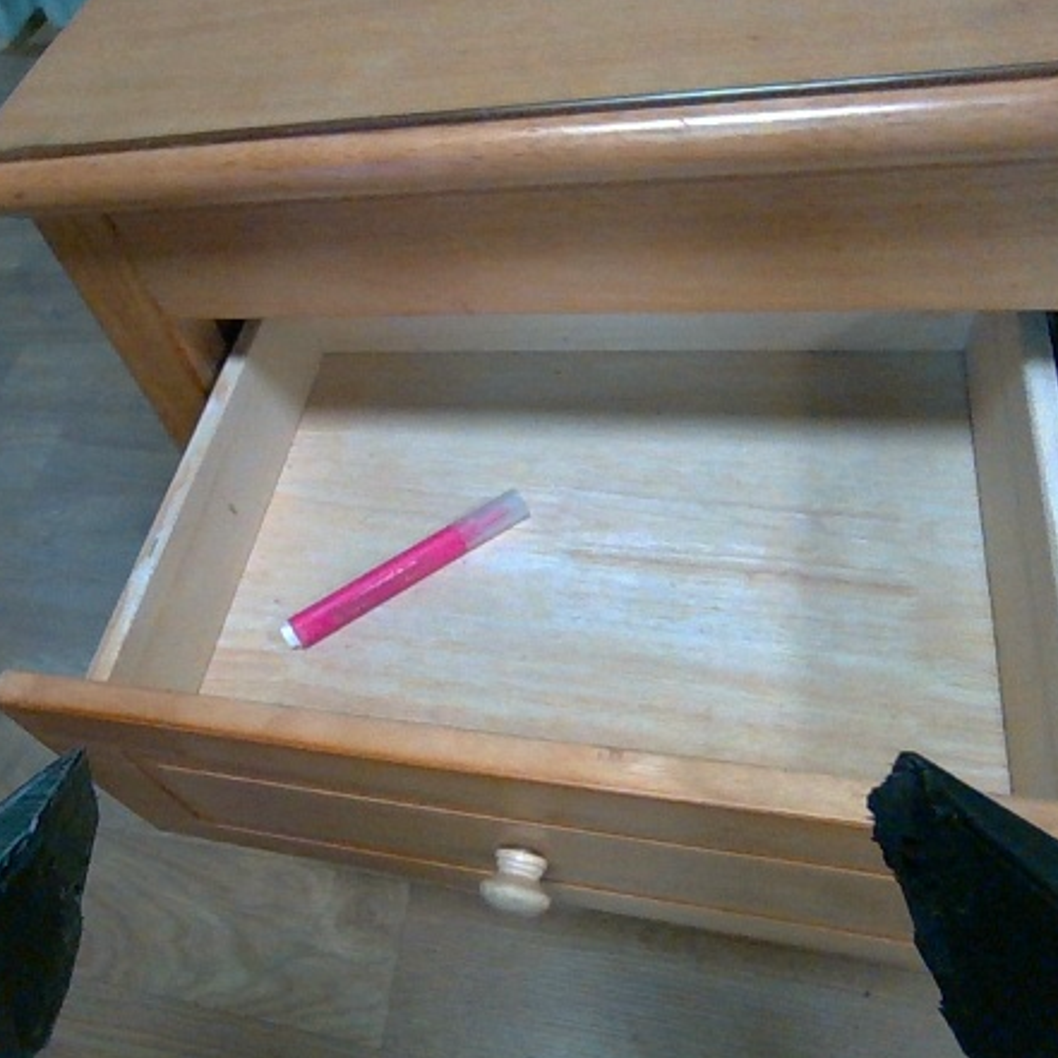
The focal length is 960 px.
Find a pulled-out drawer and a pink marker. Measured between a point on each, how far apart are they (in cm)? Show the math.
Pulled-out drawer: at (797, 562), depth: about 40.8 cm
Pink marker: at (497, 514), depth: about 44.7 cm
Offset across the image: about 12.6 cm
Depth offset = 44.7 - 40.8 = 3.9 cm
Total distance = sqrt(offset across the image^2 + depth offset^2) = sqrt(12.6^2 + 3.9^2) = 13.2 cm
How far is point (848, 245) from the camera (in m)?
0.324
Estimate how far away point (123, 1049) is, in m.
0.650
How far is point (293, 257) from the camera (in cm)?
39.1
